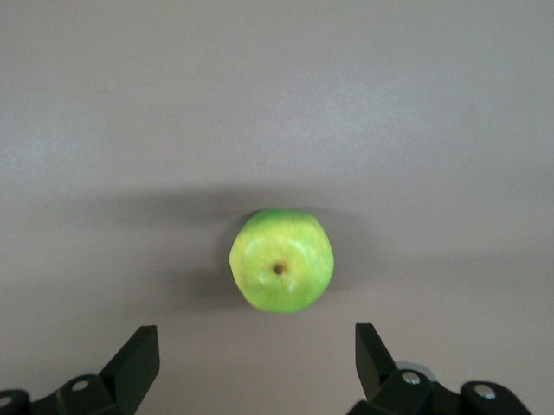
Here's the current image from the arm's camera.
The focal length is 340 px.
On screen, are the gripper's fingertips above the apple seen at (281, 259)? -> no
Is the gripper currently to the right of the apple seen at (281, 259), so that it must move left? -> no
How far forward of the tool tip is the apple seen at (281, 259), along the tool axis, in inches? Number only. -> 2.7
